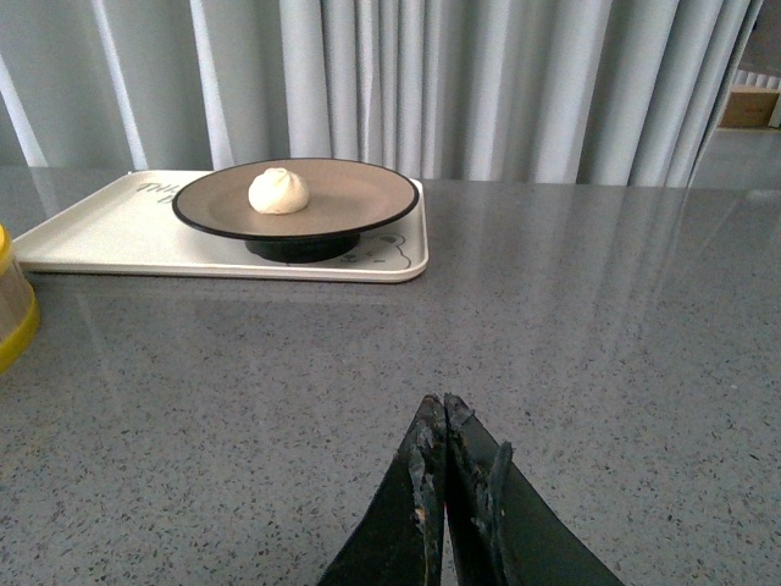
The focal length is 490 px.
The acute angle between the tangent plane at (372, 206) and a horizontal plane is 23°.
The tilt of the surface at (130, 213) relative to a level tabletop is 0°.
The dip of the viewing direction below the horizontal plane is 30°.
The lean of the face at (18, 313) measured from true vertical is 0°.
